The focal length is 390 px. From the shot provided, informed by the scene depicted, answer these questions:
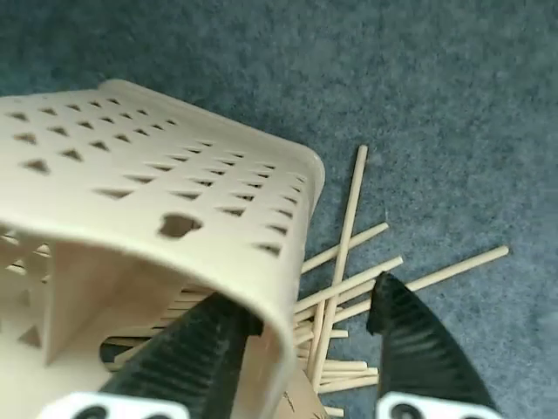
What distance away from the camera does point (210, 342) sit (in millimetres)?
96

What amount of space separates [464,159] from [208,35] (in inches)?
7.04

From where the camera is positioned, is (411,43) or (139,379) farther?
(411,43)

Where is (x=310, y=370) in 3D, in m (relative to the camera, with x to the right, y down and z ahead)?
(0.013, 0.099, 0.242)

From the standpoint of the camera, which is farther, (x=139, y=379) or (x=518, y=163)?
(x=518, y=163)

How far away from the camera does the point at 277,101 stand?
25.0cm

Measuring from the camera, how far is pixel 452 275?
0.824 feet

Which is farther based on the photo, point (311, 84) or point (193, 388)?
point (311, 84)

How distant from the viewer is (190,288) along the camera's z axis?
24.8 centimetres

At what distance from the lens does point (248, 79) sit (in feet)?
0.820

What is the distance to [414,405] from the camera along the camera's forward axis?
7.4cm

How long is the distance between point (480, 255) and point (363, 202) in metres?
0.080

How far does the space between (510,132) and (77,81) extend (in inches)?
10.90

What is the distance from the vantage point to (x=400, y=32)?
244 millimetres

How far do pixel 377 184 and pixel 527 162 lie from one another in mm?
93

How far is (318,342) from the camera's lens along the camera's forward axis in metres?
0.239

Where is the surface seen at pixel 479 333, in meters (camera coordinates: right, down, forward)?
(0.121, 0.079, 0.252)
